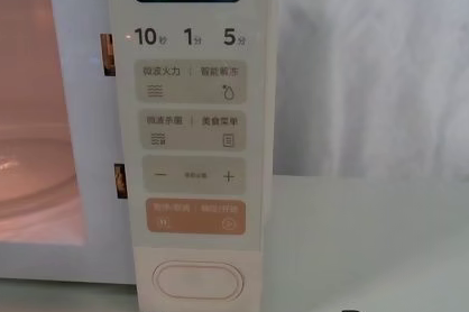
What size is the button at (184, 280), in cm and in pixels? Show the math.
Real size ≈ 5.7 cm
Endpoints: (153, 279), (242, 282)
Apparent size = √((242 - 153)² + (282 - 279)²) = 89 px
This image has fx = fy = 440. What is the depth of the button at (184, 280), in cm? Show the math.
Distance from the camera = focal length · real size / apparent size = 440 · 5.7 / 89 = 28.2 cm
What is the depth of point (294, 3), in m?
0.543
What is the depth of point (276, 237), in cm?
40.7
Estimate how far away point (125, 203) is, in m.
0.262
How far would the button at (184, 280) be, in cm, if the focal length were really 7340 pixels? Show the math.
Distance from the camera = focal length · real size / apparent size = 7340 · 5.7 / 89 = 470.1 cm
